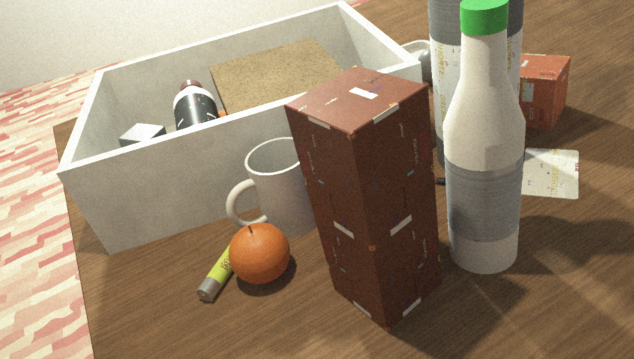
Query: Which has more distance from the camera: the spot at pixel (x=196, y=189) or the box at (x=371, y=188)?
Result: Farther: the spot at pixel (x=196, y=189)
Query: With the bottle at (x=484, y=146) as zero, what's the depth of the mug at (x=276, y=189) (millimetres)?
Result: The mug at (x=276, y=189) sits 131 mm further back.
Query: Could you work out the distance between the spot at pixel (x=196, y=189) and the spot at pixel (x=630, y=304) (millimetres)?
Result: It comes to 423 mm.
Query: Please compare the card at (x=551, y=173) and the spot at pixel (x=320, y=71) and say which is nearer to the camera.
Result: It looks like the card at (x=551, y=173) is nearer.
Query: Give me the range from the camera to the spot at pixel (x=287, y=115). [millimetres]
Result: That's 328 mm.
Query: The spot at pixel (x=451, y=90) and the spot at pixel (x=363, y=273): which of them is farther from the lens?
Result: The spot at pixel (x=451, y=90), it's more distant.
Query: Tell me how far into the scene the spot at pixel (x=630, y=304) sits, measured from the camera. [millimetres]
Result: Somewhere near 366 mm.
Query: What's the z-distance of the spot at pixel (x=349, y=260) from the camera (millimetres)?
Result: That's 374 mm.
